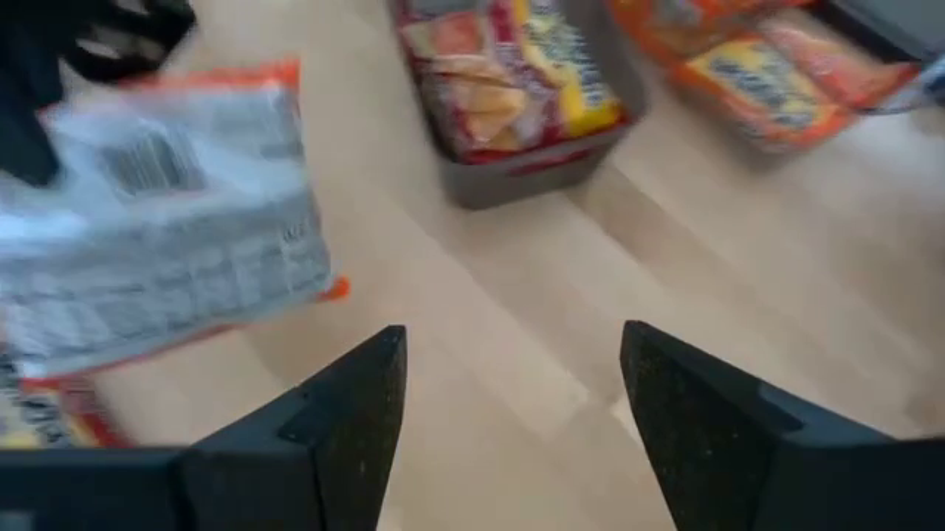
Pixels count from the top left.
If the robot picked up the red-and-yellow Maruchan noodle packet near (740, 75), which horizontal direction would it need to carry it to reach the grey bin near (490, 185)?
Answer: Left.
In the displayed image, does the red-and-yellow Maruchan noodle packet lie down or up relative to the grey bin near (490, 185)?
Answer: Up.
